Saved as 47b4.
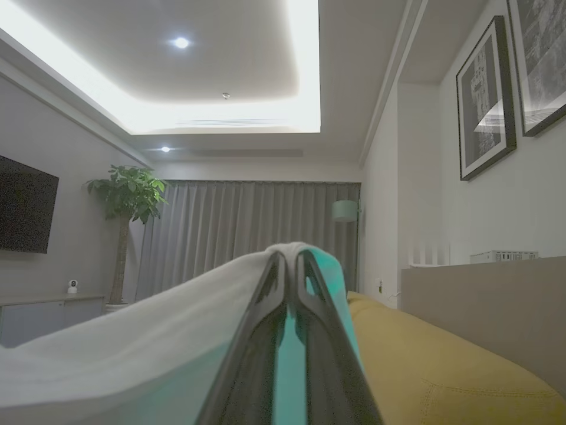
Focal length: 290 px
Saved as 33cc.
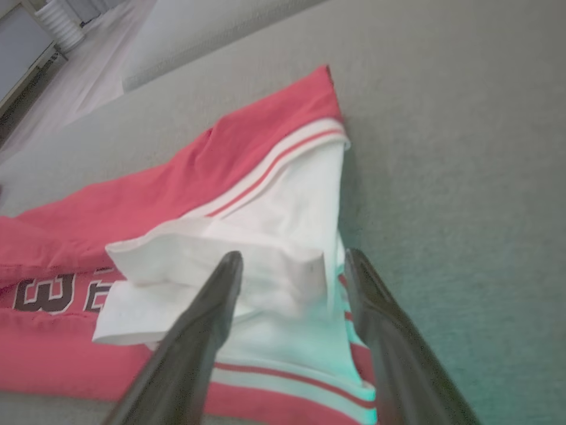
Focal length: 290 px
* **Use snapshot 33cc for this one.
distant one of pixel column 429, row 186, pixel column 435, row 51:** Pixel column 435, row 51.
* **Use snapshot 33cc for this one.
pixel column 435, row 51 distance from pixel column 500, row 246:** 15 cm.
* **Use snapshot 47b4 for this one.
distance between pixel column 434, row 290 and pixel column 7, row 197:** 311 cm.
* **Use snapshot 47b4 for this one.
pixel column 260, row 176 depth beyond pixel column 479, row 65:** 280 cm.
